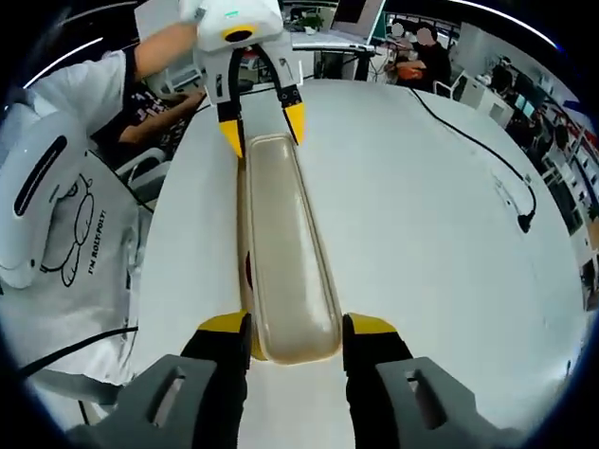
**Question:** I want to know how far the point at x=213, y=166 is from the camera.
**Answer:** 25.2 centimeters

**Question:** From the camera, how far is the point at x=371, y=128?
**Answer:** 30.2 centimeters

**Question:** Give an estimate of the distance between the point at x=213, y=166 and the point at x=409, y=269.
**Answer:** 27.3 centimeters

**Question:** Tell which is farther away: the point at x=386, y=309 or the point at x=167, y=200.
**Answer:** The point at x=167, y=200

